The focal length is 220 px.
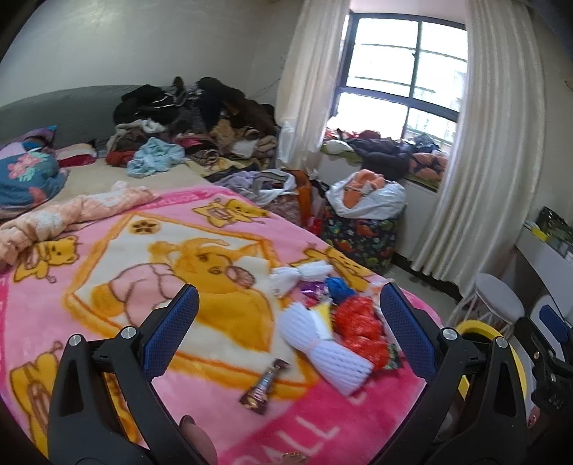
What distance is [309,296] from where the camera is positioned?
14.44 inches

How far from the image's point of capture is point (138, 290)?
0.291 m

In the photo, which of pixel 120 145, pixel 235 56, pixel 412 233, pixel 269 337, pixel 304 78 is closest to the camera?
pixel 269 337

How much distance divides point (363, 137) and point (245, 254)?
166.1 cm

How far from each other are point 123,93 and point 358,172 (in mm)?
2047

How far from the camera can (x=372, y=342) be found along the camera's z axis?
0.242 m

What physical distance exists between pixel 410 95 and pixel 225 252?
237.6 centimetres

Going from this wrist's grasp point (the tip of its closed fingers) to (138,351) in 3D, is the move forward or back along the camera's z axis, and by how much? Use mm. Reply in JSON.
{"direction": "back", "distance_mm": 74}

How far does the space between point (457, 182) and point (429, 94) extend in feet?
4.306

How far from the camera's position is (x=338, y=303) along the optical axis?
13.39 inches

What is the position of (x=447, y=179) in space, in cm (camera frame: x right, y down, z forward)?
(97.2, -29.2, 105.2)

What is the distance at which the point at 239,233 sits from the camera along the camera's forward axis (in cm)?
55.8

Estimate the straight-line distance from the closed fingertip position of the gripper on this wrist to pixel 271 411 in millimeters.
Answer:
184

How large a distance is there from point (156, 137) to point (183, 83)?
807 mm

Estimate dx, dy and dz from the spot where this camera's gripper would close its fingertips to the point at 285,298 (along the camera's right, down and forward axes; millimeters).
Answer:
(-2, 88, 240)

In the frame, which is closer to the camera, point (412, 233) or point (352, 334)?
point (352, 334)

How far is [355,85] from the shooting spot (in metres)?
2.132

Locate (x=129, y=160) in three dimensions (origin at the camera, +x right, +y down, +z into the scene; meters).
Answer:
(-0.901, -0.389, 0.990)

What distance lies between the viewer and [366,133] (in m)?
1.699

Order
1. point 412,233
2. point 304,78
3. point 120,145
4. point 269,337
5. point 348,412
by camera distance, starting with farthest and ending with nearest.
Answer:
point 304,78, point 412,233, point 120,145, point 269,337, point 348,412

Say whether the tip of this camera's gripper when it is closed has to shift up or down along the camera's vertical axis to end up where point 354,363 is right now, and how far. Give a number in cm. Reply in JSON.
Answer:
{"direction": "down", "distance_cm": 11.8}

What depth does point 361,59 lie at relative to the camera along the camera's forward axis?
196.8 centimetres

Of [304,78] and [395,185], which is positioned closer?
[395,185]

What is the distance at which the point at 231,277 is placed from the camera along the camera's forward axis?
0.396 m

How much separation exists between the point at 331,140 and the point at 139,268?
1.772m

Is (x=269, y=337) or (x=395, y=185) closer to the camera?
(x=269, y=337)

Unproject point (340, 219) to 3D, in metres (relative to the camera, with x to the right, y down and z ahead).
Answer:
(0.321, -0.047, 1.295)
